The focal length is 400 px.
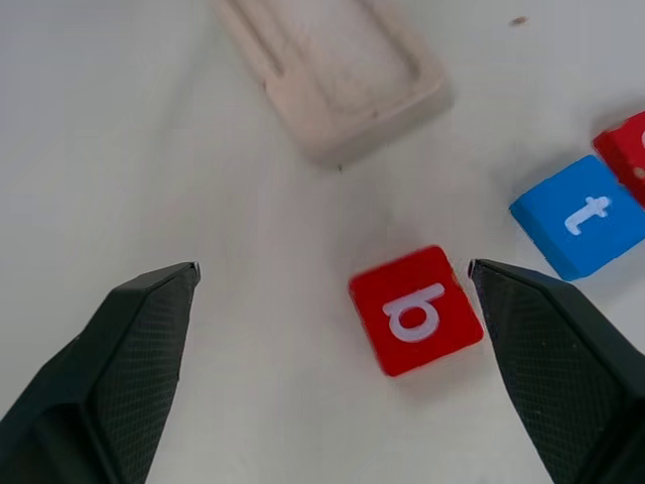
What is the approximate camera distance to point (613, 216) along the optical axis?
0.133 metres

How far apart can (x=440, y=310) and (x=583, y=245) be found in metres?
0.054

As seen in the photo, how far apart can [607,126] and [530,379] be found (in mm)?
131

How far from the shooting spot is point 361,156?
0.167 m

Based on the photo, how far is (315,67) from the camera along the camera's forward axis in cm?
16.8

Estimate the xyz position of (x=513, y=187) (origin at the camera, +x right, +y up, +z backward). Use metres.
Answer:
(0.077, 0.022, -0.156)

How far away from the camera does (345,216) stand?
0.533 ft

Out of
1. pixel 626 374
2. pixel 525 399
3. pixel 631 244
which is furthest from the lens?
pixel 631 244

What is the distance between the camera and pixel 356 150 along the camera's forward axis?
165mm

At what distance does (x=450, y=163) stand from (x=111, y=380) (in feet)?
0.465

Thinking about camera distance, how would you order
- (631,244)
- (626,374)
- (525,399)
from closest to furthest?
(626,374) < (525,399) < (631,244)

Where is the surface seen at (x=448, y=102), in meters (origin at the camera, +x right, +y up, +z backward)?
(0.055, 0.058, -0.166)

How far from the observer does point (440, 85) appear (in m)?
0.167

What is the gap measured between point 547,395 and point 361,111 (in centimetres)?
12.2

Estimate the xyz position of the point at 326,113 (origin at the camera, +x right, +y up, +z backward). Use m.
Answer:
(0.004, 0.052, -0.162)

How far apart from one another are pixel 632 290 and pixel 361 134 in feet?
0.369

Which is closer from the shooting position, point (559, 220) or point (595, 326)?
point (595, 326)

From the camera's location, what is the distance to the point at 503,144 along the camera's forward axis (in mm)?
160

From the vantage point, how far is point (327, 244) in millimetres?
161

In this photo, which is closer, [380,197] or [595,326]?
[595,326]

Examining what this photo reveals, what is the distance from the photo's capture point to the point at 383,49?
6.57 inches

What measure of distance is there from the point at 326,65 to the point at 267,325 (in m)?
0.111

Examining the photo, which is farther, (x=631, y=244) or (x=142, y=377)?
(x=631, y=244)
